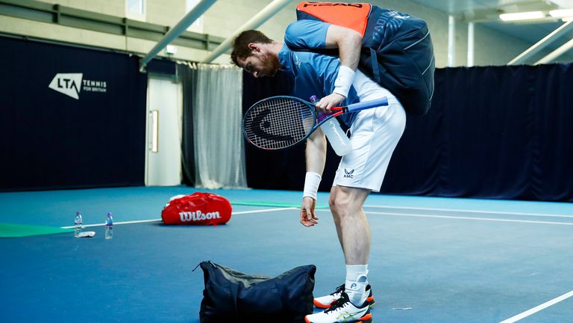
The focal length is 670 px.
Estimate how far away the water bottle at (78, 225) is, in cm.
562.5
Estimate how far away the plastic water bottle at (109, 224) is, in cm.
552.3
